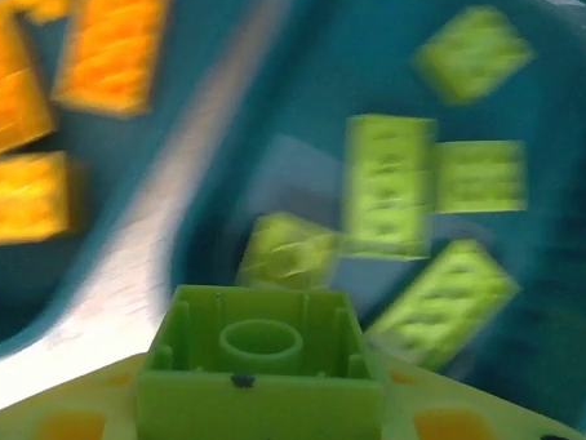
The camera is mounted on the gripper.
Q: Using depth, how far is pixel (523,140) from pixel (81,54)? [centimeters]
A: 21.0
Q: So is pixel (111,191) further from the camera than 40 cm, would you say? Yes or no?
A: no
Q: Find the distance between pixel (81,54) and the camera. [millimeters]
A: 208
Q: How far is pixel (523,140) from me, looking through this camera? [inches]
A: 9.9
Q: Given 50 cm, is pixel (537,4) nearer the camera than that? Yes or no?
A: yes
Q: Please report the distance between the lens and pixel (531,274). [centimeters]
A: 24.5
